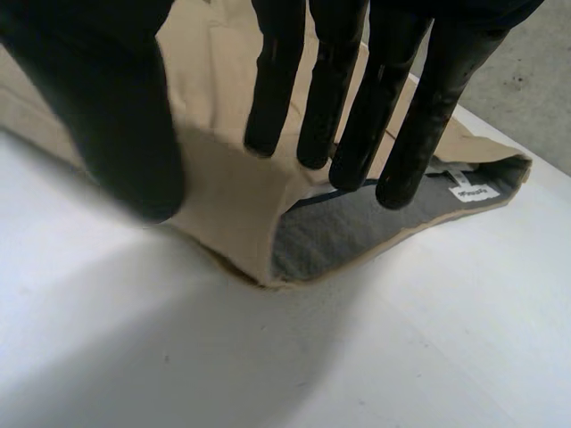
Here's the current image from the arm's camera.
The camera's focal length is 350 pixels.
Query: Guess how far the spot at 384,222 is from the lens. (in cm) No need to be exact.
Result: Around 22 centimetres.
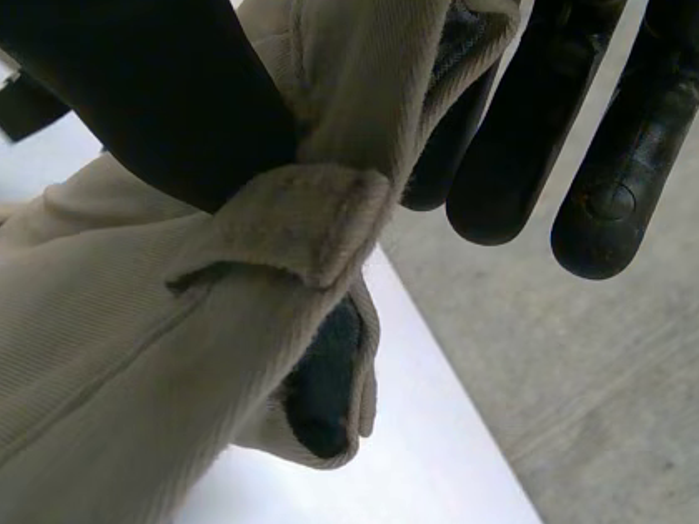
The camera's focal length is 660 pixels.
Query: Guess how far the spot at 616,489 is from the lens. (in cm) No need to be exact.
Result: Around 68 centimetres.
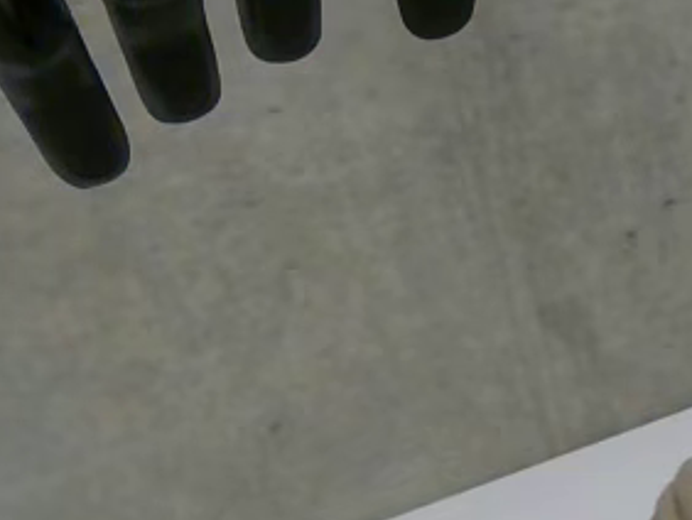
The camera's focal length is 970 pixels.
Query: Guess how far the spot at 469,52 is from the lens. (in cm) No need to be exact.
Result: Around 72 centimetres.
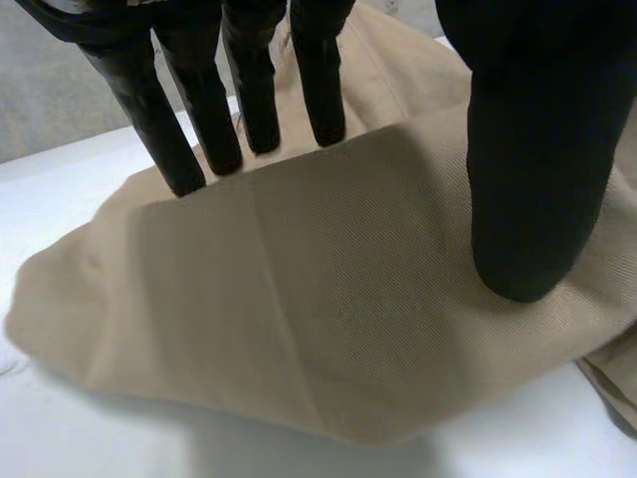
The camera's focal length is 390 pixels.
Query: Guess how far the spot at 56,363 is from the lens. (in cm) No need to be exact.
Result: Around 19 centimetres.
